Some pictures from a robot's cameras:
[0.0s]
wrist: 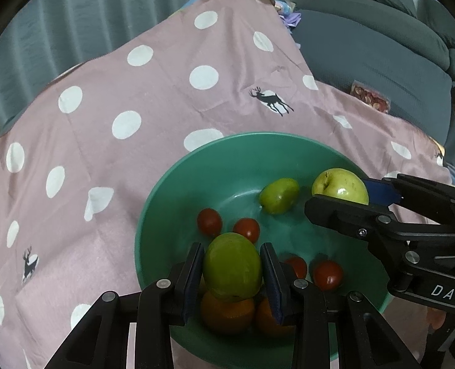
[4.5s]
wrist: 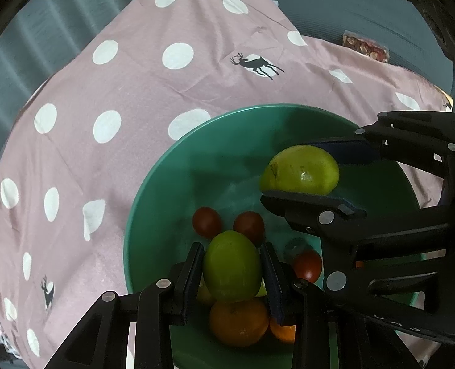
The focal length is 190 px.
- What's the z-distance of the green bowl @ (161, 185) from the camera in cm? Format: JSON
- {"estimate_cm": 14.4}
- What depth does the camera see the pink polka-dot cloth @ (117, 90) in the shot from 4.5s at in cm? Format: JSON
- {"estimate_cm": 31.1}
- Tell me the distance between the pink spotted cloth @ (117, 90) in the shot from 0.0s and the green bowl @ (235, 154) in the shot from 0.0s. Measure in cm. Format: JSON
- {"estimate_cm": 35.6}
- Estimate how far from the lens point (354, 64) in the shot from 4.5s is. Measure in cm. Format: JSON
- {"estimate_cm": 32.0}
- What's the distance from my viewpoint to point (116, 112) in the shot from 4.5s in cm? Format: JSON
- {"estimate_cm": 31.2}
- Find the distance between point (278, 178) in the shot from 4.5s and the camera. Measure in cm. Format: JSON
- {"estimate_cm": 10.1}
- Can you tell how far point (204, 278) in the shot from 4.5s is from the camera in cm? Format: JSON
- {"estimate_cm": 9.9}
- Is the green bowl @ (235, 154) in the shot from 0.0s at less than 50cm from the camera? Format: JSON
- {"estimate": true}
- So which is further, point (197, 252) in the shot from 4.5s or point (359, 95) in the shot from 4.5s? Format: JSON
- {"estimate": "point (359, 95) in the shot from 4.5s"}
